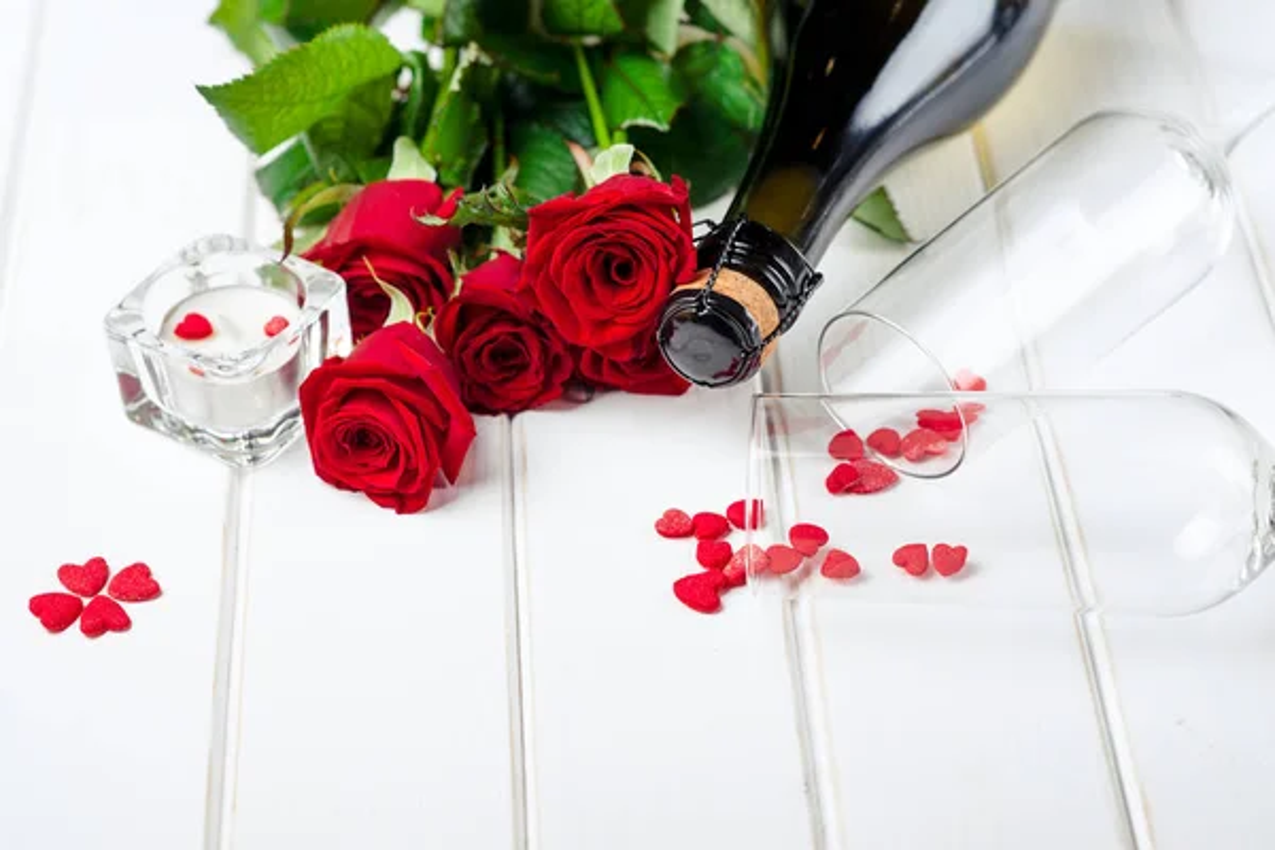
1. Quick check: width of the red rose at pixel [387, 419]?
[A] 2.7 centimetres
[B] 10.1 centimetres
[C] 5.3 centimetres
[D] 1.4 centimetres
[C] 5.3 centimetres
2. Is the breadth of the white candle at pixel [234, 341] smaller than 9.3 centimetres?
[A] Yes
[B] No
[A] Yes
3. Say the depth of the green leaf at pixel [302, 86].
[A] 131.6 centimetres
[B] 77.3 centimetres
[C] 45.4 centimetres
[B] 77.3 centimetres
